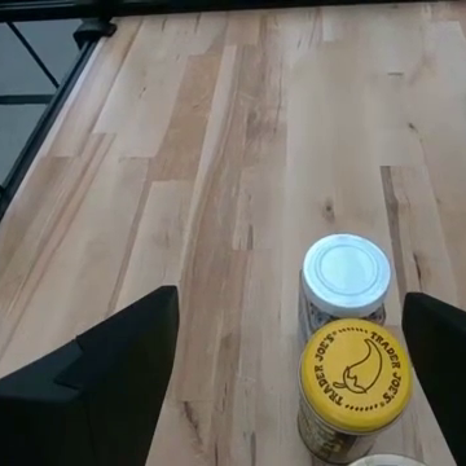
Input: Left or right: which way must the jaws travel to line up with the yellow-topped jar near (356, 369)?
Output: Right.
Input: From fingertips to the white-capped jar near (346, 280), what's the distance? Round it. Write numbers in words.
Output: Four inches.
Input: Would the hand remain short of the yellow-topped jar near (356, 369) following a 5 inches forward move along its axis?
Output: No.
